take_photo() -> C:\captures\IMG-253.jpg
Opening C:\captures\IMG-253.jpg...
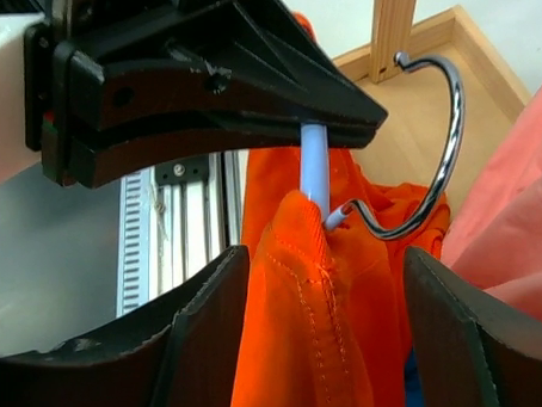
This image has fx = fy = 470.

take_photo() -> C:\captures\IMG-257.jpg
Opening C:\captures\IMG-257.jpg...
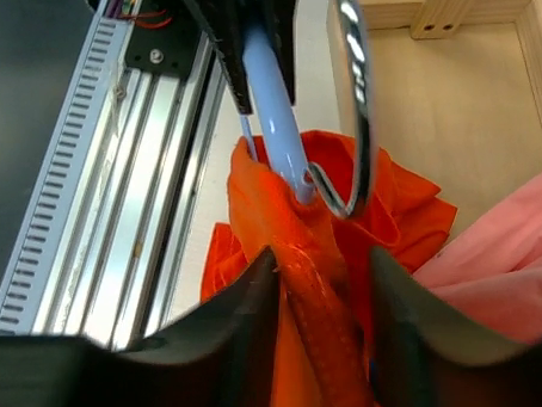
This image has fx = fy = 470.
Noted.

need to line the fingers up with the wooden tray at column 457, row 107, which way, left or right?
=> Going by the photo, right.
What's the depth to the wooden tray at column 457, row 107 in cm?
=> About 51.5 cm from the camera.
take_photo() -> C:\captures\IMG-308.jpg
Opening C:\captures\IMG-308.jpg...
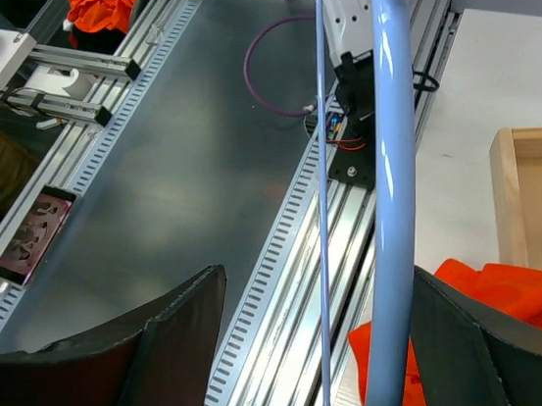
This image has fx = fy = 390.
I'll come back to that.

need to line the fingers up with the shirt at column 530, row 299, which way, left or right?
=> Should be right.
